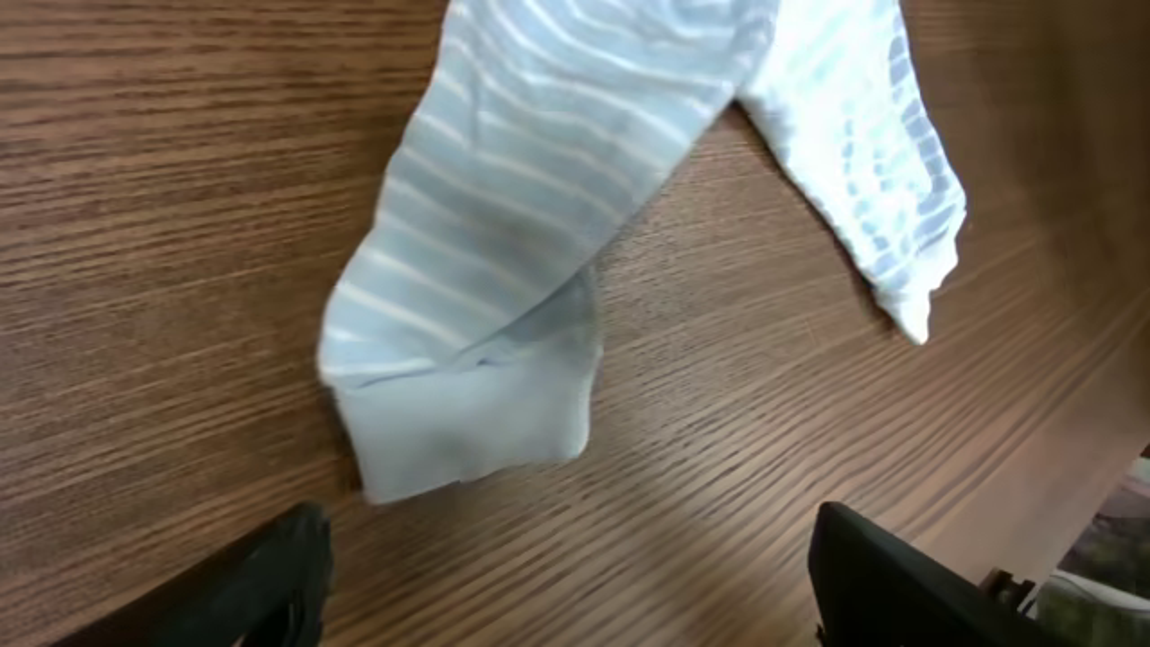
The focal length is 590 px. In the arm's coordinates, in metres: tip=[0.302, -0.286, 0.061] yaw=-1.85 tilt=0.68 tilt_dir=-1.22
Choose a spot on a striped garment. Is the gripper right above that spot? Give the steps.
Striped garment: at (581, 88)
Spot straight below the gripper: (420, 431)
Offset right in the image ~ 0.047 m
Offset up in the image ~ 0.097 m
Image right, in the arm's axes = (cos(yaw), sin(yaw)) = (cos(-1.85), sin(-1.85)) = (-0.276, -0.961)
Image up, in the arm's axes = (-sin(yaw), cos(yaw)) = (0.961, -0.276)
Move = offset right * image right + offset up * image up = 0.047 * (-0.276, -0.961) + 0.097 * (0.961, -0.276) = (0.080, -0.072) m
Goal = tip + move = (0.302, -0.286) + (0.080, -0.072) = (0.382, -0.358) m
Length of the move = sqrt(0.080**2 + (-0.072)**2) = 0.108 m
Lined up (within 0.02 m)? 0.108 >= 0.02, so no
